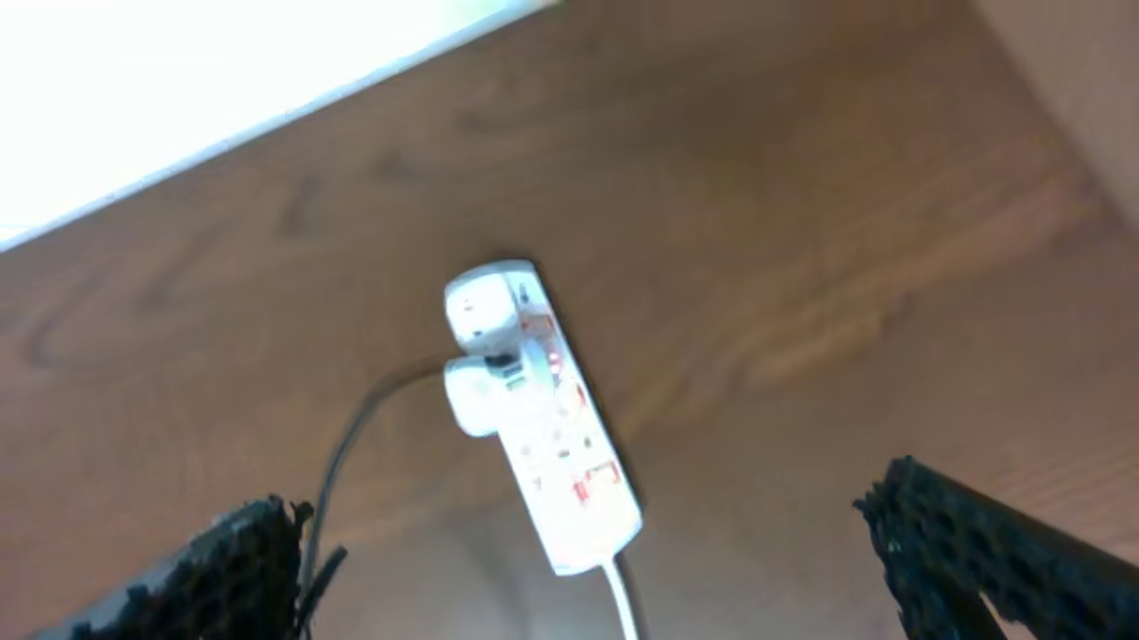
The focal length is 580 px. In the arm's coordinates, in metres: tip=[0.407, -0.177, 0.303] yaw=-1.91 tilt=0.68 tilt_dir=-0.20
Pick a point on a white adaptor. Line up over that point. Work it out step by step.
White adaptor: pixel (520, 399)
Going straight down, the gripper lands at: (617, 479)
Offset right in the picture ≈ -0.057 m
Offset up in the picture ≈ 0.049 m
Picture right, in the arm's axes = (cos(yaw), sin(yaw)) = (cos(-1.91), sin(-1.91)) = (-0.333, -0.943)
Picture up, in the arm's axes = (-sin(yaw), cos(yaw)) = (0.943, -0.333)
Move = offset right * picture right + offset up * picture up = -0.057 * (-0.333, -0.943) + 0.049 * (0.943, -0.333) = (0.065, 0.037) m
Target = tip + move = (0.407, -0.177) + (0.065, 0.037) = (0.472, -0.140) m
Length of the move = sqrt(0.065^2 + 0.037^2) = 0.075 m
Lined up before moving (within 0.02 m)? 0.075 >= 0.02, so no
